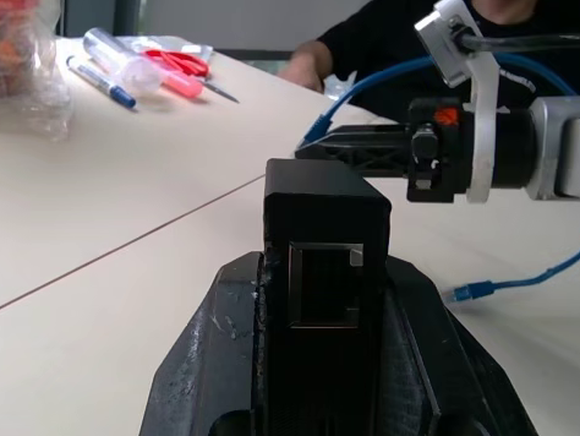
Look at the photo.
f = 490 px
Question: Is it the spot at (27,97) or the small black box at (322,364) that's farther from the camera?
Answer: the spot at (27,97)

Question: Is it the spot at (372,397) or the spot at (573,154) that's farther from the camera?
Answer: the spot at (573,154)

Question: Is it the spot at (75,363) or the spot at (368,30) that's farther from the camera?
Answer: the spot at (368,30)

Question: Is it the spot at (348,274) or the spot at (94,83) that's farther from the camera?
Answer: the spot at (94,83)

